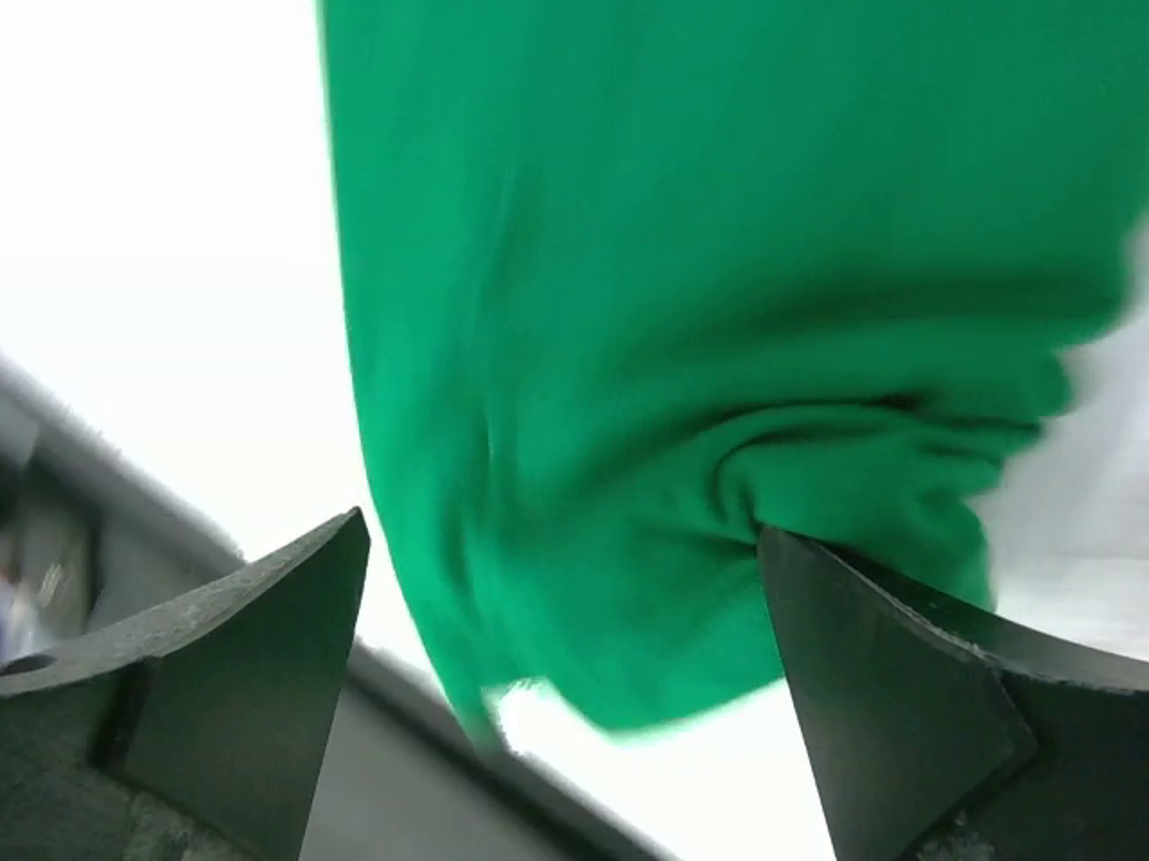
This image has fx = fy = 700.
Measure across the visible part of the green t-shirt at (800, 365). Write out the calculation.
Actual size ≈ 15.5 cm
Edge pixels: (352, 365), (1060, 365)
Apparent size = 1060 - 352 = 708 px
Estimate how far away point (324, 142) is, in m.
0.18
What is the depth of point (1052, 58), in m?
0.10
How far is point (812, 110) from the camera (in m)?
0.12
